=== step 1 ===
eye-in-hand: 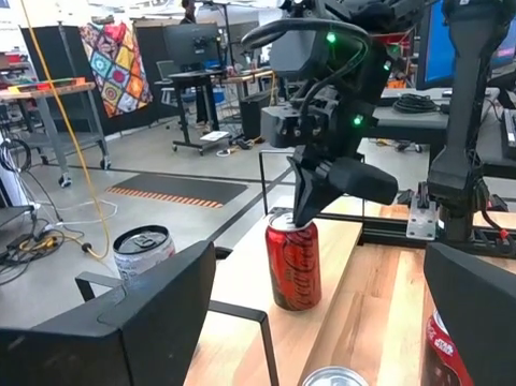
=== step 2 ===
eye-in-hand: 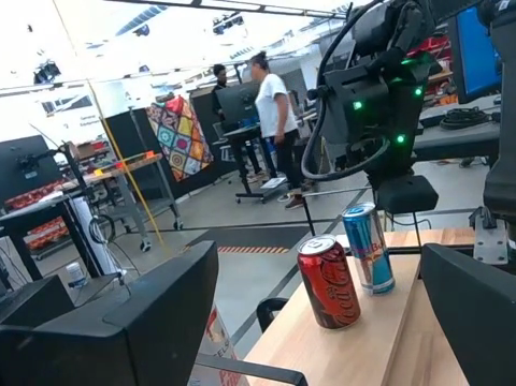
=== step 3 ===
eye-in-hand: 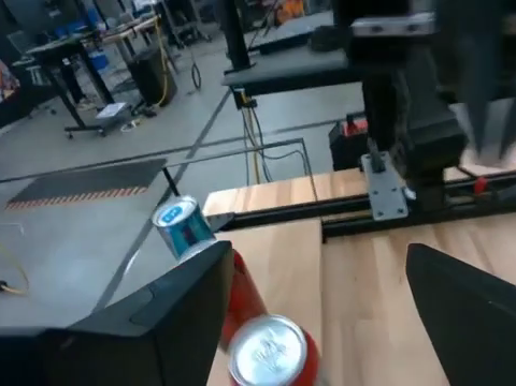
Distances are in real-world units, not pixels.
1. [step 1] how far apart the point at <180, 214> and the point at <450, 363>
2.77 metres
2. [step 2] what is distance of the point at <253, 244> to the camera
3.30 metres
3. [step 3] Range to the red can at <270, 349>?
0.24 metres
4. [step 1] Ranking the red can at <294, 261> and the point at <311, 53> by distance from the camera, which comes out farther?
the red can at <294, 261>
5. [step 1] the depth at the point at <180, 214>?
2.94 metres
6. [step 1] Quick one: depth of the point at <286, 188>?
3.18 metres
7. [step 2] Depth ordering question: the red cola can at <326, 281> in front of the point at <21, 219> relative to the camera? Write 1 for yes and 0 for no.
1
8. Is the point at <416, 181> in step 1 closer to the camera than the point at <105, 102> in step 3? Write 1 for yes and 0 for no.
1
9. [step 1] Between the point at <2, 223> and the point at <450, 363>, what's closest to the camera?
the point at <450, 363>
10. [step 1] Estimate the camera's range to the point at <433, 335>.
0.30 metres
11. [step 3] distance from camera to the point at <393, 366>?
0.36 metres
